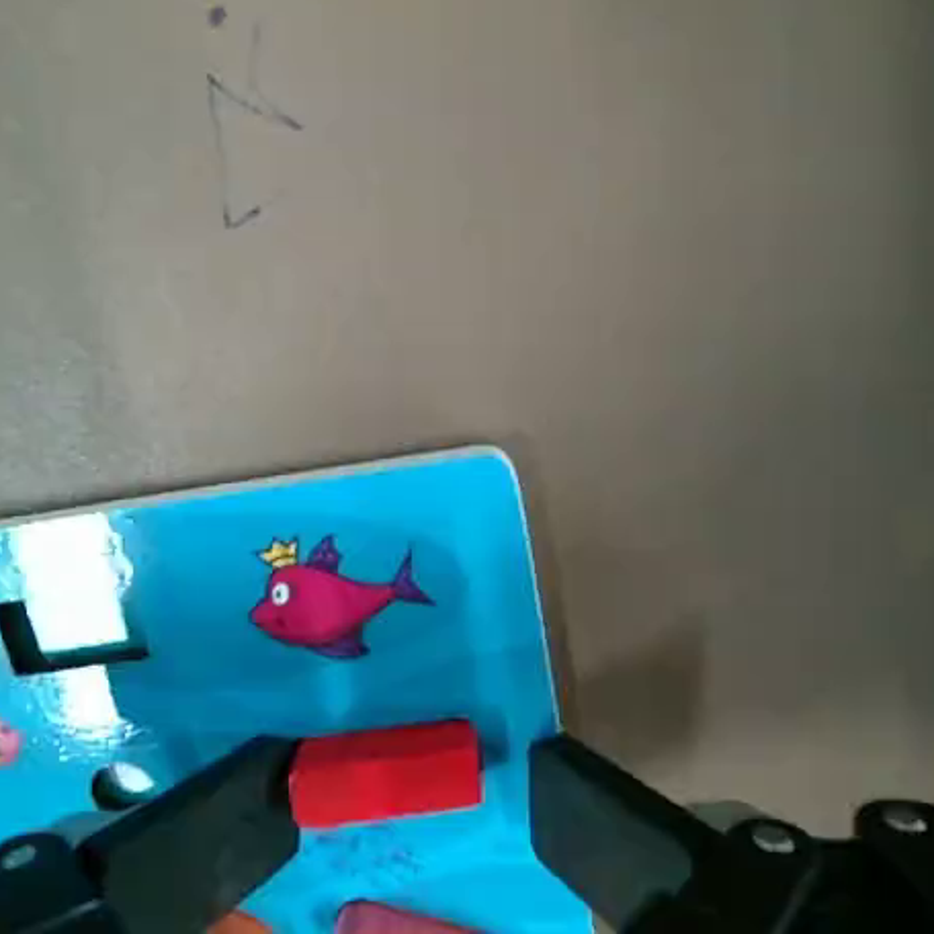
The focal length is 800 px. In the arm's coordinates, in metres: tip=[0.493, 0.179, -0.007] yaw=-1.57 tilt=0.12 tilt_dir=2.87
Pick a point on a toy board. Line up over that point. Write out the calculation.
Toy board: pixel (410, 668)
Spot straight below the gripper: (428, 723)
Offset right in the picture ≈ -0.002 m
Offset up in the picture ≈ 0.018 m
Picture right, in the arm's axes = (cos(yaw), sin(yaw)) = (cos(-1.57), sin(-1.57)) = (0.001, -1.000)
Picture up, in the arm's axes = (-sin(yaw), cos(yaw)) = (1.000, 0.001)
Move = offset right × picture right + offset up × picture up = -0.002 × (0.001, -1.000) + 0.018 × (1.000, 0.001) = (0.018, 0.002) m
Target = tip + move = (0.493, 0.179) + (0.018, 0.002) = (0.511, 0.181) m
Distance to move = √(0.018² + 0.002²) = 0.018 m
Lined up before the move (within 0.02 m)? 0.018 < 0.02, so yes
